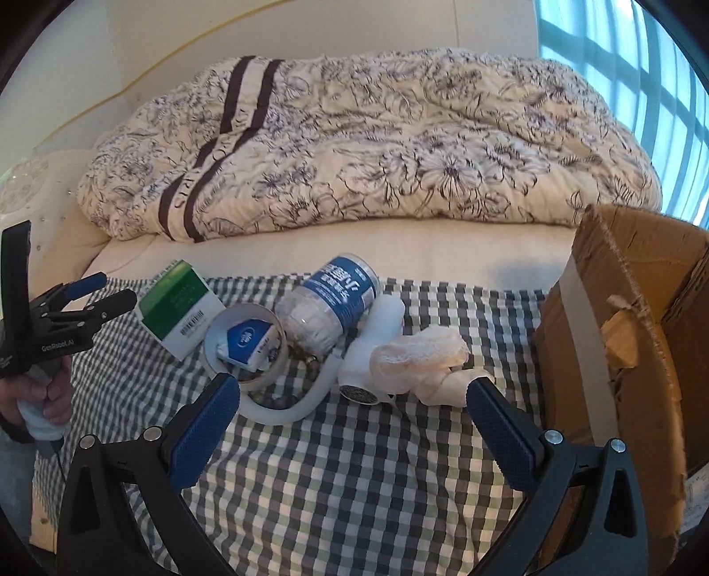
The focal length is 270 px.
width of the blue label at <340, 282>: 5.3 cm.
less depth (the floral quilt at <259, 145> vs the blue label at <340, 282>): The blue label.
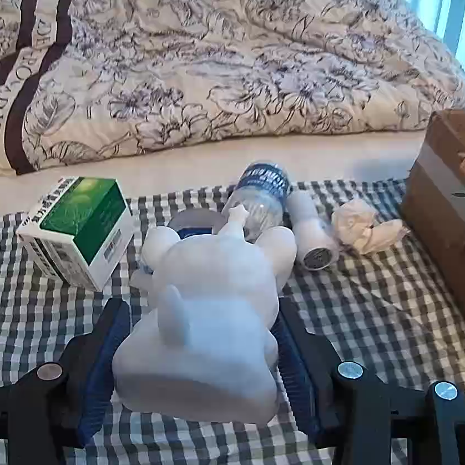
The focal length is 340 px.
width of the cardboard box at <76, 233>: 10.0 cm.
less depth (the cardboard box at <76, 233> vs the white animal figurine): The white animal figurine.
